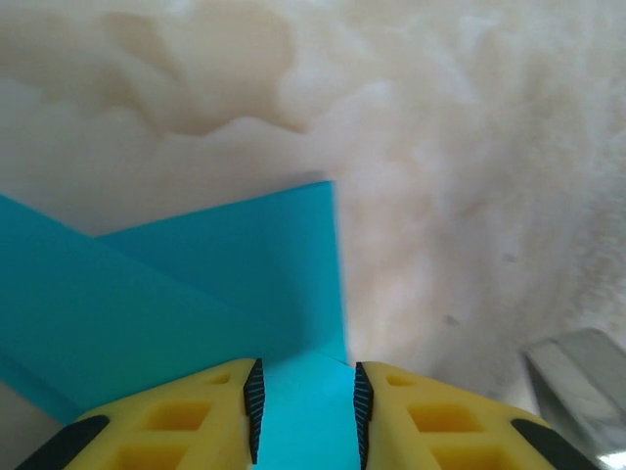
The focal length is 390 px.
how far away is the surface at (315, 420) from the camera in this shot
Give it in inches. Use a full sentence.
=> In this image, the depth of the surface at (315, 420) is roughly 4.5 in.
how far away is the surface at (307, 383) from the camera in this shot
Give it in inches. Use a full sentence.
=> In this image, the depth of the surface at (307, 383) is roughly 4.3 in.
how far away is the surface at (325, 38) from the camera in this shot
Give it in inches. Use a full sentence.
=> In this image, the depth of the surface at (325, 38) is roughly 3.6 in.
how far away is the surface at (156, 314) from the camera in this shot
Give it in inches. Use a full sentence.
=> In this image, the depth of the surface at (156, 314) is roughly 3.0 in.
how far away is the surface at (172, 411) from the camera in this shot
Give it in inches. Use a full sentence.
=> In this image, the depth of the surface at (172, 411) is roughly 2.8 in.
